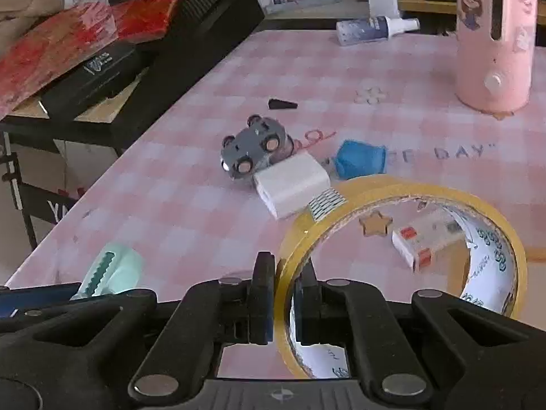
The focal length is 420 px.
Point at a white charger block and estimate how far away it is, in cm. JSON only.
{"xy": [286, 186], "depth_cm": 32.8}
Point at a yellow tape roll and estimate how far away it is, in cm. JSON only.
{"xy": [361, 194], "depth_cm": 11.3}
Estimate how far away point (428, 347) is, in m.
0.074
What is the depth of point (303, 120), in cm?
43.9
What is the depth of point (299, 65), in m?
0.543
